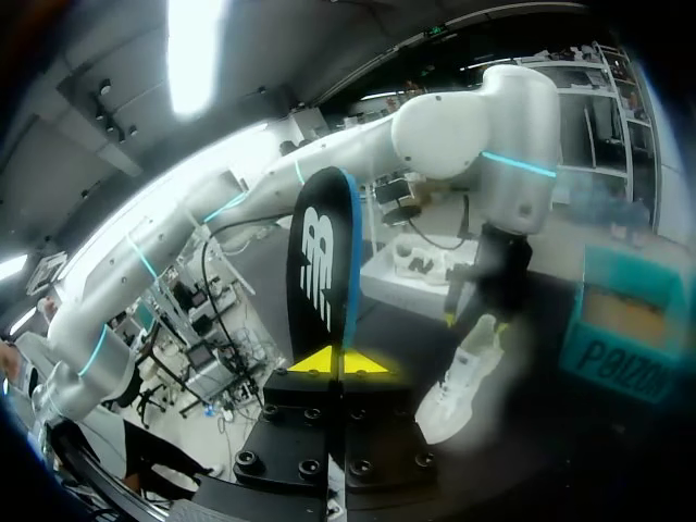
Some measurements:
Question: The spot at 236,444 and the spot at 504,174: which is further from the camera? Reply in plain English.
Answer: Of the spot at 236,444 and the spot at 504,174, the one farther from the camera is the spot at 236,444.

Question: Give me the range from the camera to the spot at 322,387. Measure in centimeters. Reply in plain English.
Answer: In camera coordinates, the spot at 322,387 has a depth of 7 centimetres.

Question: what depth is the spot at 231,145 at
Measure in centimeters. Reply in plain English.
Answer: Relative to the camera, the spot at 231,145 sits at a depth of 386 centimetres.

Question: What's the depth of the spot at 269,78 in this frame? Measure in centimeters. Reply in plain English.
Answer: The spot at 269,78 lies at roughly 325 centimetres from the camera.

